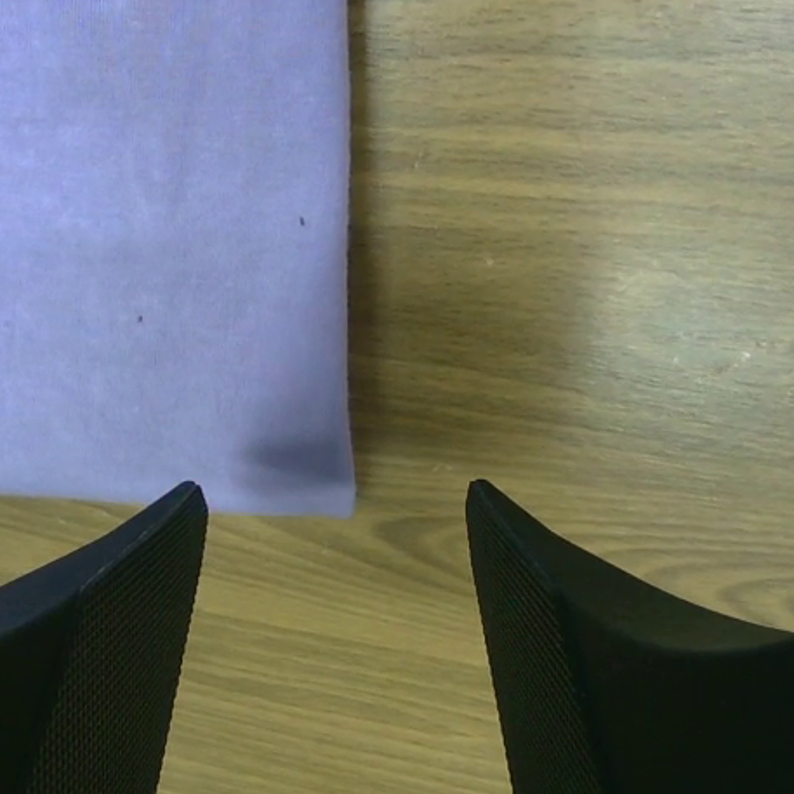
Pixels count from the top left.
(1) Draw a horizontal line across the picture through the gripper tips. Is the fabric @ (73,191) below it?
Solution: no
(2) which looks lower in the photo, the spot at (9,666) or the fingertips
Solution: the spot at (9,666)
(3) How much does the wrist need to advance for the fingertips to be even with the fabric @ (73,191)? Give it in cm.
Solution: 5.7 cm
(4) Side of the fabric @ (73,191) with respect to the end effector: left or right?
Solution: left
